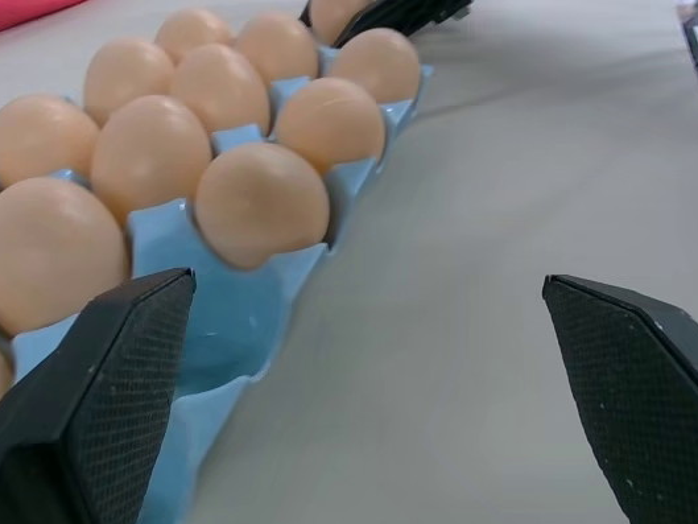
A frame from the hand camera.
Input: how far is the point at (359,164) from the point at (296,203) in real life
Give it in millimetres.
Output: 39 mm
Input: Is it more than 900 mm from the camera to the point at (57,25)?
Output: No
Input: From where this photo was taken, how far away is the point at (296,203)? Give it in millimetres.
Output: 160 mm
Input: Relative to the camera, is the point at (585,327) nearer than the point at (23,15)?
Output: Yes
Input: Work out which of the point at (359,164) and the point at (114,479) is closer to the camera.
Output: The point at (114,479)
